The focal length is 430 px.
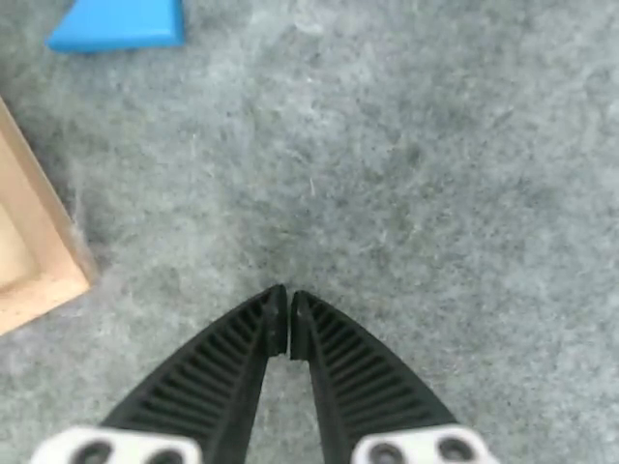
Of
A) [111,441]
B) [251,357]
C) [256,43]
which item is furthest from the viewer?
[256,43]

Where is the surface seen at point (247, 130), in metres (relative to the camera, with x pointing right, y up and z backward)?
(-0.020, 0.029, -0.122)

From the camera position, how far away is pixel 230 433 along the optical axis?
0.270 ft

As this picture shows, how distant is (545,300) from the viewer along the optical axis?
13.0cm

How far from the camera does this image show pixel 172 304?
0.13 meters

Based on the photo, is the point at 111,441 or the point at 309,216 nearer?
the point at 111,441

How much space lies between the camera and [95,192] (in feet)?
0.41

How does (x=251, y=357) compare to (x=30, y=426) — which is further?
(x=30, y=426)

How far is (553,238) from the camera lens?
12.8cm

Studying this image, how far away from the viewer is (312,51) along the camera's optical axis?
121 mm

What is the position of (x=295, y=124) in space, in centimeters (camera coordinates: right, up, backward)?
(-0.7, 3.0, -12.2)

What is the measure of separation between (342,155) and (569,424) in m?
0.11

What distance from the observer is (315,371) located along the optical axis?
0.10m

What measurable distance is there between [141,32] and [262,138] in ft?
0.13

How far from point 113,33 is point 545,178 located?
0.408 feet

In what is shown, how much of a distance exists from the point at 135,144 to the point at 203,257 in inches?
1.45

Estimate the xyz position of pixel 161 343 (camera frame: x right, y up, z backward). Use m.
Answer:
(-0.046, -0.033, -0.128)

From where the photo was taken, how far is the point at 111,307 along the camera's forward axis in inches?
4.99

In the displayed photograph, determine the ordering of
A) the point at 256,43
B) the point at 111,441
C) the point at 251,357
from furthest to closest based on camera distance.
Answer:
the point at 256,43 > the point at 251,357 > the point at 111,441

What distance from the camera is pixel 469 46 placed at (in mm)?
122

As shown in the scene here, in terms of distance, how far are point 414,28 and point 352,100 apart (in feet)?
0.08
